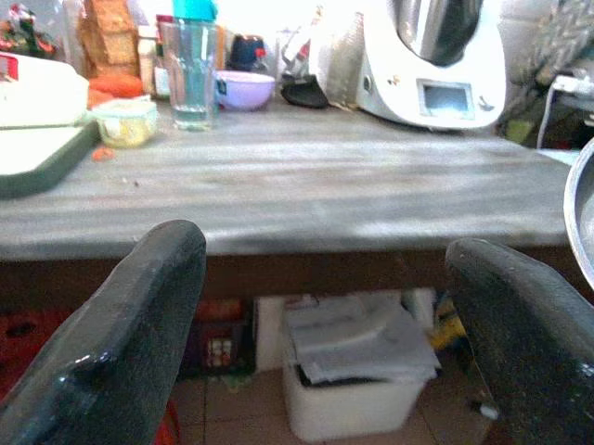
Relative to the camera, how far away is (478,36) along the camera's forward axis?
0.72 metres

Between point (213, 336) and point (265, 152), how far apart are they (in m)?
0.62

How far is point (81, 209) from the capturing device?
1.079 feet

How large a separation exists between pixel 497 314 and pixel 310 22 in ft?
2.82

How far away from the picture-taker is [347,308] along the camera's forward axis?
892mm

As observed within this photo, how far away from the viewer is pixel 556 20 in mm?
894

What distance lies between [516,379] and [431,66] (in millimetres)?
728

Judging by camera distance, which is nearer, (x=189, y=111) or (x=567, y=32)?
(x=189, y=111)

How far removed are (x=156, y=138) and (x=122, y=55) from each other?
324mm

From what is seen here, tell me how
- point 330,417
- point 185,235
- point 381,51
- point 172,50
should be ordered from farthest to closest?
point 330,417, point 381,51, point 172,50, point 185,235

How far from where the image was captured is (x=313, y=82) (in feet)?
2.67

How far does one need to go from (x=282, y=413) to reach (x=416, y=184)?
75.3 centimetres

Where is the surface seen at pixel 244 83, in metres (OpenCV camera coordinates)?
(-0.100, -0.248, 0.682)

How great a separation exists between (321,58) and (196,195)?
0.58 meters

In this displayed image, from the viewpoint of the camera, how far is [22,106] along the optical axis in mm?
412

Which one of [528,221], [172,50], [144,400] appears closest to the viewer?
[144,400]

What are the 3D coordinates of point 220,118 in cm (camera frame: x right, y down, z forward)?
(-13.7, -17.7, 64.9)

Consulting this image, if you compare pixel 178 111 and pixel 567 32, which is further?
pixel 567 32

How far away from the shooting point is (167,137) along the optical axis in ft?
1.74

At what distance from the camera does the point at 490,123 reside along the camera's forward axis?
27.26 inches

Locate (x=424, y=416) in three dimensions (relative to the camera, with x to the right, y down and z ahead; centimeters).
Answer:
(32.0, 50.4, 95.8)

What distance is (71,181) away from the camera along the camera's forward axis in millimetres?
378
